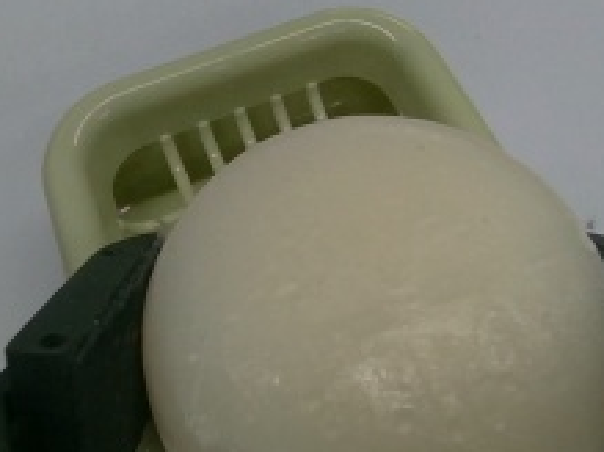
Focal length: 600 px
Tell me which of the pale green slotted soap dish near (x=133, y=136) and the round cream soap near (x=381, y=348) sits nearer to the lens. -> round cream soap
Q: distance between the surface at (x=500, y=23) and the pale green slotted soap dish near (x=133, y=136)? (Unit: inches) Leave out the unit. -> 4.2
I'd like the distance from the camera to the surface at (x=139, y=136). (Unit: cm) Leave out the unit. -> 12.7
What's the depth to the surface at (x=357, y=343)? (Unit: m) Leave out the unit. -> 0.068
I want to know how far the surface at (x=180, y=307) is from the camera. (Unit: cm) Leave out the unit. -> 7.6
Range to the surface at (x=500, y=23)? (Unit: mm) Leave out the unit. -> 169
